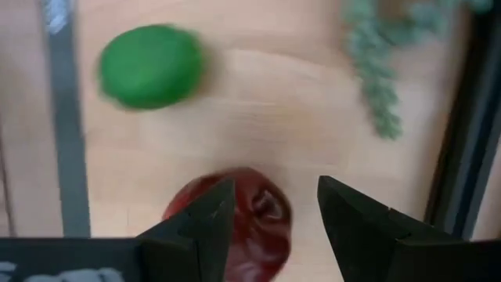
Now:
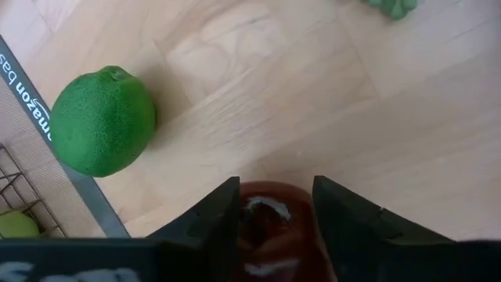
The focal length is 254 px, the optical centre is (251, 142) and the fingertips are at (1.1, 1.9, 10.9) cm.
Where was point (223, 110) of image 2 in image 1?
[244, 115]
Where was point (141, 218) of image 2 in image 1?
[111, 149]
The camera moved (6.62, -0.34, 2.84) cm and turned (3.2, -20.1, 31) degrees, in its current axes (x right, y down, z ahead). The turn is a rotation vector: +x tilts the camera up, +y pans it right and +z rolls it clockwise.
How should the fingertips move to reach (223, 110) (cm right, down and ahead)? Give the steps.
In image 1: (244, 115)
Lens distortion: small
Corrected for the turn = (244, 115) rotated by (-3.2, 20.1, -31) degrees = (321, 111)
Disparity in x = 321 − 223 = 98 px
Pixels from centre = 321 − 251 = 70 px
Depth = (focal length × move right − pixels from centre × move ahead) ÷ disparity = (254 × 6.62 − 70 × 2.84) ÷ 98 = (1681.48 − 198.8) ÷ 98 = 1482.68 ÷ 98 = 15.1 cm
Right of the camera = (x − centre x) × depth ÷ focal length = (223 − 251) × 15.1 ÷ 254 = -1.7 cm
Down from the camera = (y − centre y) × depth ÷ focal length = (110 − 142) × 15.1 ÷ 254 = -1.9 cm
From the fingertips = (right, down, depth) − fingertips = (-1.7, -1.9, 15.1) − (1.1, 1.9, 10.9) = (-2.8, -3.8, 4.2) cm
Between the fingers? no
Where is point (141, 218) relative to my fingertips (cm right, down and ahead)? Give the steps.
In image 1: (111, 149)
Lens distortion: small
Corrected for the turn = (111, 149) rotated by (-3.2, 20.1, -31) degrees = (231, 203)
Disparity in x = 231 − 141 = 90 px
Pixels from centre = 231 − 251 = -20 px
Depth = (focal length × move right − pixels from centre × move ahead) ÷ disparity = (254 × 6.62 − (-20) × 2.84) ÷ 90 = (1681.48 − (-56.8)) ÷ 90 = 1738.28 ÷ 90 = 19.3 cm
Right of the camera = (x − centre x) × depth ÷ focal length = (141 − 251) × 19.3 ÷ 254 = -8.4 cm
Down from the camera = (y − centre y) × depth ÷ focal length = (218 − 142) × 19.3 ÷ 254 = 5.8 cm
From the fingertips = (right, down, depth) − fingertips = (-8.4, 5.8, 19.3) − (1.1, 1.9, 10.9) = (-9.5, 3.9, 8.4) cm
Between the fingers? no
